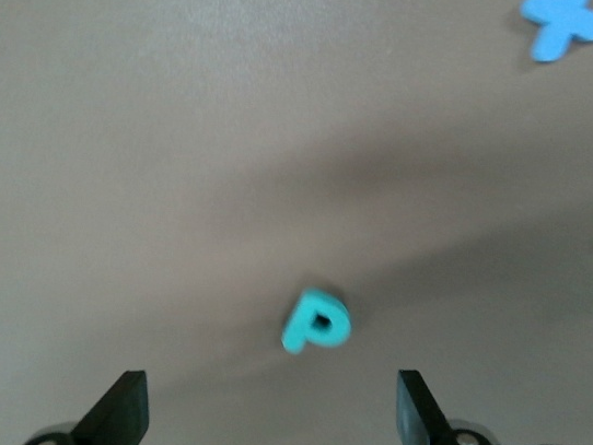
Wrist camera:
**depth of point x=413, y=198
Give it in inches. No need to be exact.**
Approximately 7 in

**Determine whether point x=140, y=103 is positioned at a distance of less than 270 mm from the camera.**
Yes

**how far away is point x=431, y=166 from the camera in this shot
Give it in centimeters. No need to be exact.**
Approximately 17 cm

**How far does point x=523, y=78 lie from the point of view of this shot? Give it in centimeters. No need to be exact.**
Approximately 16 cm

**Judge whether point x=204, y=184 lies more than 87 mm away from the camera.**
Yes

